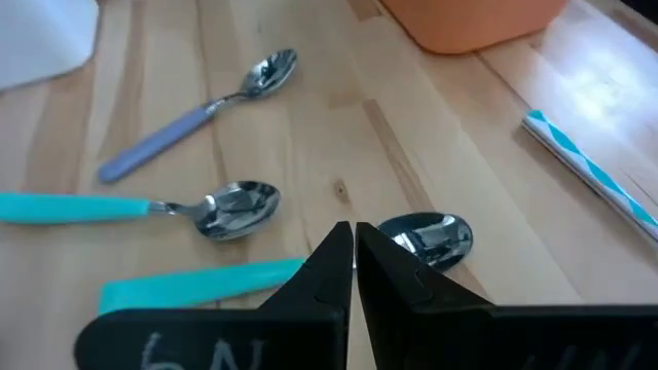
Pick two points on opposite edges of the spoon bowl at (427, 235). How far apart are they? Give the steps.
Physical size ≈ 3.6 cm
Edges: (407, 215), (465, 256)
Size in pixels = √((465 − 407)² + (256 − 215)²) = 71 px
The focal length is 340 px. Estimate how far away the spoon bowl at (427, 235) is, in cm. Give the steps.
Depth = focal length × physical size / size in pixels = 340 × 3.6 / 71 = 17.2 cm
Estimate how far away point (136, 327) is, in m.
0.034
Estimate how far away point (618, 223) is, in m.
0.178
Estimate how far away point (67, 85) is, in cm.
29.4
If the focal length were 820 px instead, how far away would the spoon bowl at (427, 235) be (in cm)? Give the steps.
Depth = focal length × physical size / size in pixels = 820 × 3.6 / 71 = 41.6 cm
